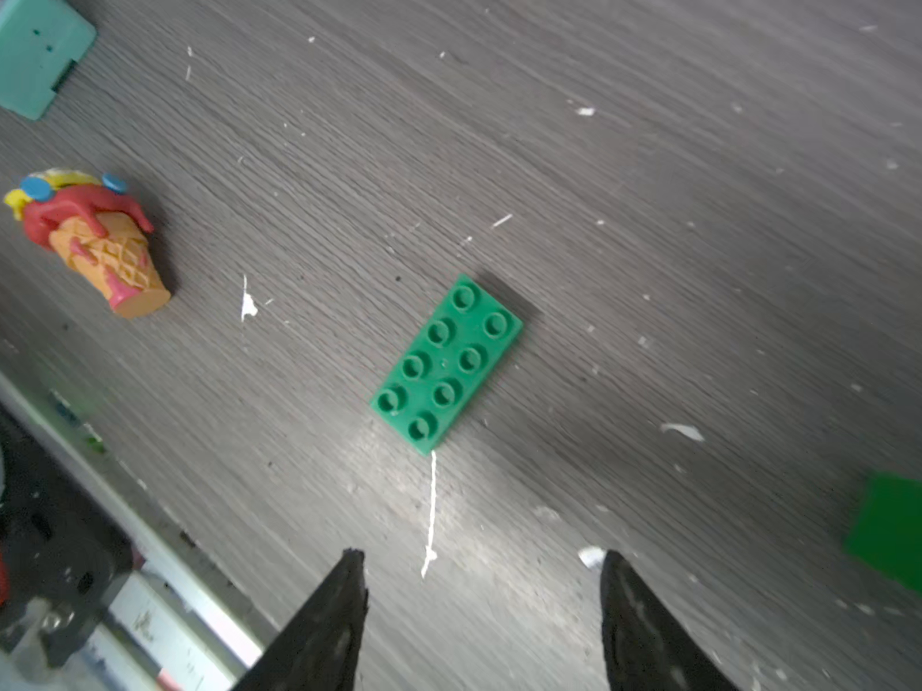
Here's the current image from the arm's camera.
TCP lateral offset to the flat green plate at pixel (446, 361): left: 18 mm
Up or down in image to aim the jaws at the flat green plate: up
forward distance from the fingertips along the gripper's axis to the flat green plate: 69 mm
